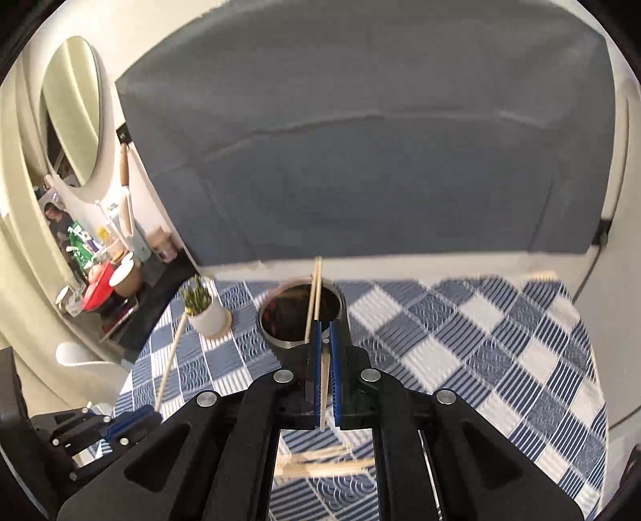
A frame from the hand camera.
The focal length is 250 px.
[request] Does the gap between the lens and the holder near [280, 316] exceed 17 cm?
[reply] yes
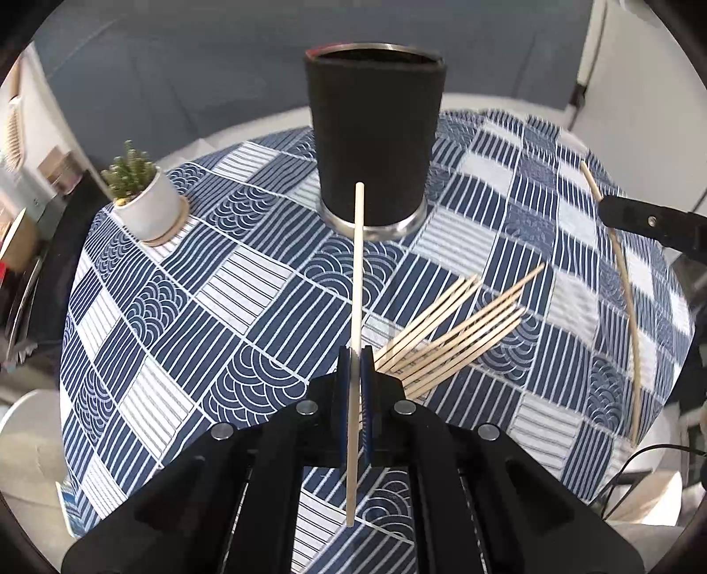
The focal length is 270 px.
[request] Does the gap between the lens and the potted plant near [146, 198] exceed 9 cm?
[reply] yes
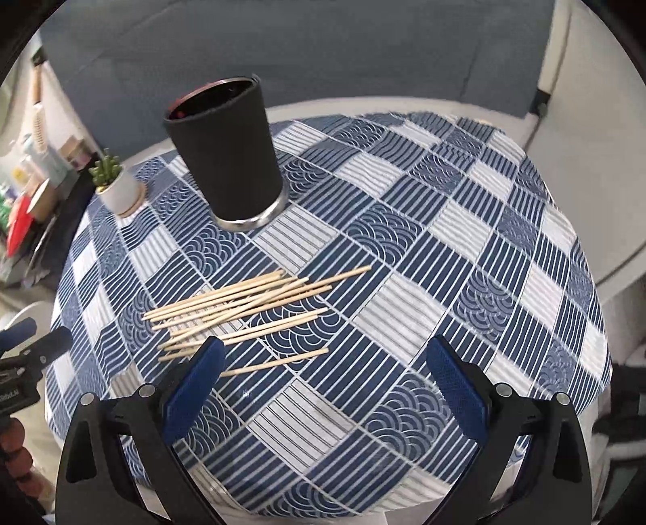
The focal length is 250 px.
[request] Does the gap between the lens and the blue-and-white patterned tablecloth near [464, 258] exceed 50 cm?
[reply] no
